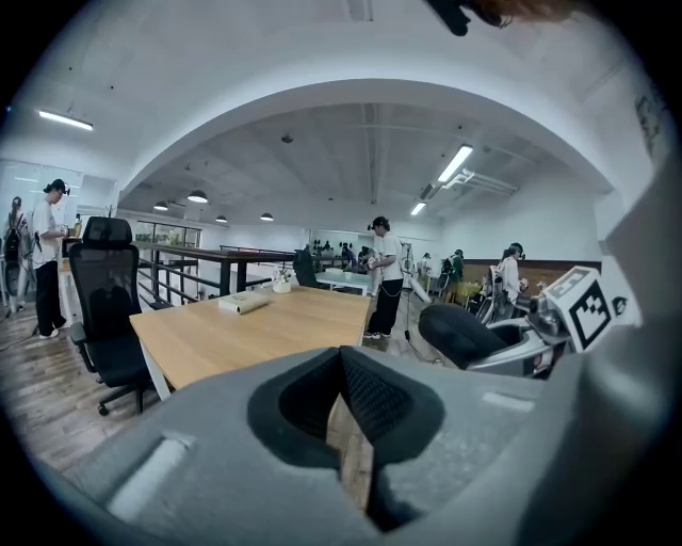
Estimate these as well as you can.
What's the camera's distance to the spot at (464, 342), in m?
0.144 m
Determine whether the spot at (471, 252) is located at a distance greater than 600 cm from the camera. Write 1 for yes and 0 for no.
0
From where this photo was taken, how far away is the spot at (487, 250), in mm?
3333 mm
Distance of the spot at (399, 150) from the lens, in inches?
113.7 in
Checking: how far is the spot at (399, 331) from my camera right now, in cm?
253.4 cm
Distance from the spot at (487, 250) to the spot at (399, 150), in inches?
131.7 in
